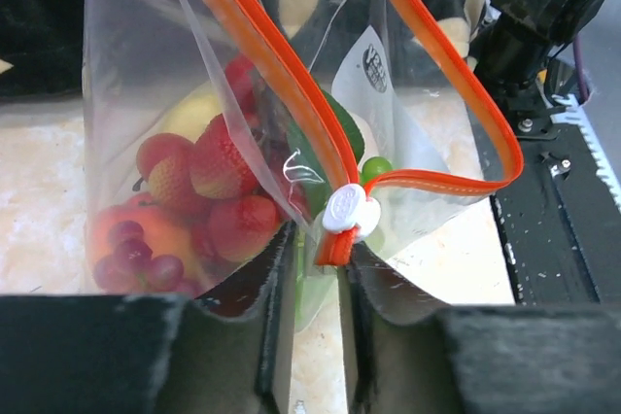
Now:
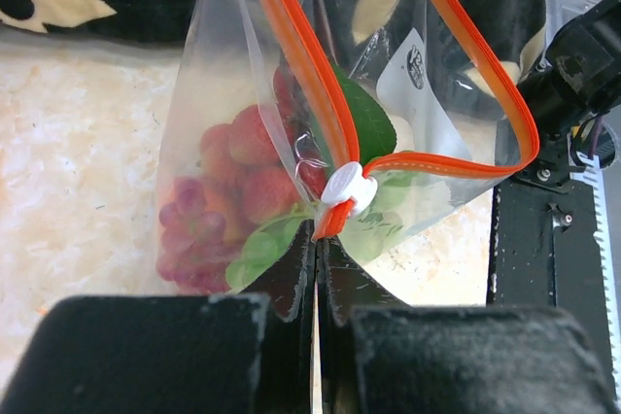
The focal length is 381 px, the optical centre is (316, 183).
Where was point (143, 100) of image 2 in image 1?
[69, 156]
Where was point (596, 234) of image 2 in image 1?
[599, 173]
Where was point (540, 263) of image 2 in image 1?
[552, 219]
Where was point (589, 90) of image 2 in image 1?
[546, 23]
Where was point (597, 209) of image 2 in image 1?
[590, 147]
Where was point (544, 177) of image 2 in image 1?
[527, 127]
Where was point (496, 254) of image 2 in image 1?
[502, 221]
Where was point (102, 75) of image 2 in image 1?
[16, 140]
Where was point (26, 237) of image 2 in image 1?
out of view
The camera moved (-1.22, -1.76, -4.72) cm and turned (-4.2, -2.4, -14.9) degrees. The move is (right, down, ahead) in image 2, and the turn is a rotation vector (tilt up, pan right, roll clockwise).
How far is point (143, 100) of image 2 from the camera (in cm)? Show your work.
In image 1: (69, 156)
Lens distortion: small
Without the rotation = (69, 156) rotated by (4.2, 2.4, 14.9) degrees = (106, 69)
Disparity in x = 106 - 143 = -37 px
Pixels from centre = 106 - 316 = -210 px
Depth = (focal length * move right - pixels from centre * move ahead) / disparity = (381 * (-1.22) - (-210) * (-4.72)) / (-37) = (-464.82 - 991.2) / (-37) = -1456.02 / (-37) = 39.4 cm
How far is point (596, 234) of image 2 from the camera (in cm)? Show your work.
In image 1: (599, 173)
Lens distortion: small
Without the rotation = (599, 173) rotated by (4.2, 2.4, 14.9) degrees = (620, 222)
Disparity in x = 620 - 596 = 24 px
Pixels from centre = 620 - 316 = 304 px
Depth = (focal length * move right - pixels from centre * move ahead) / disparity = (381 * (-1.22) - 304 * (-4.72)) / 24 = (-464.82 - (-1434.88)) / 24 = 970.06 / 24 = 40.4 cm
